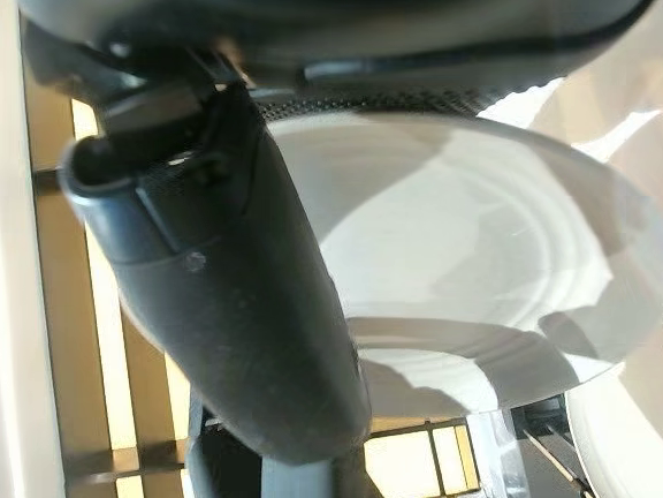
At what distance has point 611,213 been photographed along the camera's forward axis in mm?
102

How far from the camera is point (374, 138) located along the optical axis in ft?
0.289

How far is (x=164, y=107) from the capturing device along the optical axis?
4.8cm

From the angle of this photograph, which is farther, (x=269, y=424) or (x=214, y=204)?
(x=269, y=424)

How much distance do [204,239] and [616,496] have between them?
43.7 cm

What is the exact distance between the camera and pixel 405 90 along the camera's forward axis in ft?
0.212

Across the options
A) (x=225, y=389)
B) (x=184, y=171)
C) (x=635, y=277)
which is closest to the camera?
(x=184, y=171)

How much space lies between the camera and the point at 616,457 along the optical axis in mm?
301

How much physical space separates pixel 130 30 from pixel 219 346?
5.0cm

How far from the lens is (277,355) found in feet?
0.201

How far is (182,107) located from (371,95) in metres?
0.035

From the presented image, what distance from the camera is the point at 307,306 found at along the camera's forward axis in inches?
2.38

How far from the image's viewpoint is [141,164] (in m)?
0.048

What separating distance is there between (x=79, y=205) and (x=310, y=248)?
0.040 m

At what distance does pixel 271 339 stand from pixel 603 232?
10.6cm

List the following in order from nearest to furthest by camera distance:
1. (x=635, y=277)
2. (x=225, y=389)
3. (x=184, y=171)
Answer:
(x=184, y=171) → (x=225, y=389) → (x=635, y=277)

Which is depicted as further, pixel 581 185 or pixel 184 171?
pixel 581 185

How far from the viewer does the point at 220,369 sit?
0.069 metres

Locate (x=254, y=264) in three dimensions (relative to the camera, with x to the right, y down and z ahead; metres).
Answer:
(-0.012, 0.002, 0.055)

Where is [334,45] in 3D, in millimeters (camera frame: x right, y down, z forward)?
(0, -30, 53)

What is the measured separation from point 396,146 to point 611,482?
40.1 cm

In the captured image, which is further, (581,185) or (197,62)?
(581,185)

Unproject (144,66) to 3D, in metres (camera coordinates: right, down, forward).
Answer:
(-0.026, -0.025, 0.049)
